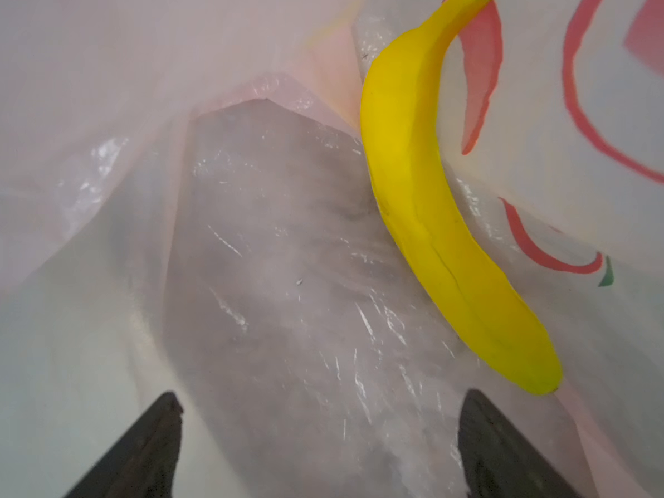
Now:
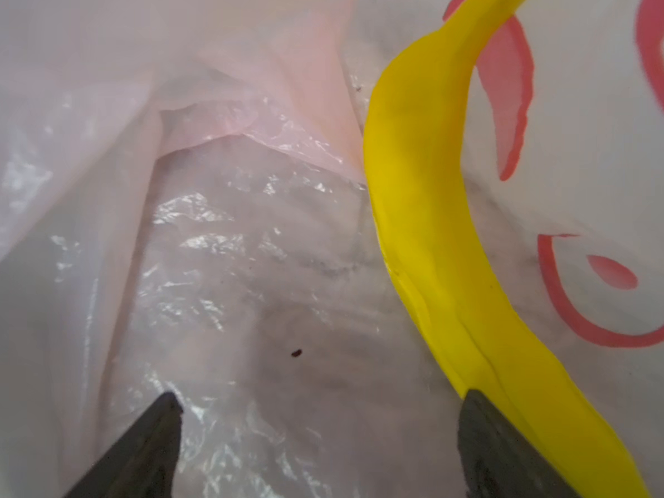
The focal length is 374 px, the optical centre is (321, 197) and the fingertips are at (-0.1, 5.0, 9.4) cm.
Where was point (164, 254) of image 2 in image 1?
[210, 198]
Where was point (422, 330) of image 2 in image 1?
[406, 256]
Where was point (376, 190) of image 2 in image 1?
[369, 148]
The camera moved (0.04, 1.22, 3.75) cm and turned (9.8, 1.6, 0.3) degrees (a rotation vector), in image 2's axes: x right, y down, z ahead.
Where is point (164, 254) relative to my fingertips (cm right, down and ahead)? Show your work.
Same point in image 1: (210, 198)
Lens distortion: small
With the camera's turn undone = (210, 198) rotated by (-9.8, -1.6, -0.3) degrees = (197, 264)
Parallax in x = 197 - 164 = 33 px
Pixels from centre = 197 - 321 = -124 px
Depth = (focal length × move right - pixels from centre × move ahead) / parallax = (374 × 0.04 - (-124) × 3.75) / 33 = (14.96 - (-465)) / 33 = 479.96 / 33 = 14.5 cm
Right of the camera = (x - centre x) × depth / focal length = (164 - 321) × 14.5 / 374 = -6.1 cm
Down from the camera = (y - centre y) × depth / focal length = (254 - 197) × 14.5 / 374 = 2.2 cm
Offset = (right, down, depth) - fingertips = (-6.1, 2.2, 14.5) - (-0.1, 5.0, 9.4) = (-6.0, -2.8, 5.1) cm
Is that point where the fingertips would close? no
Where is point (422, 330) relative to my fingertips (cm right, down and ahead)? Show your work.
Same point in image 1: (406, 256)
Lens distortion: small
With the camera's turn undone = (406, 256) rotated by (-9.8, -1.6, -0.3) degrees = (399, 323)
Parallax in x = 399 - 422 = -23 px
Pixels from centre = 399 - 321 = 78 px
Depth = (focal length × move right - pixels from centre × move ahead) / parallax = (374 × 0.04 - 78 × 3.75) / (-23) = (14.96 - 292.5) / (-23) = -277.54 / (-23) = 12.1 cm
Right of the camera ≈ 3.2 cm
Down from the camera ≈ 4.0 cm
Offset = (right, down, depth) - fingertips = (3.2, 4.0, 12.1) - (-0.1, 5.0, 9.4) = (3.3, -1.0, 2.7) cm
Is that point where the fingertips would close? no
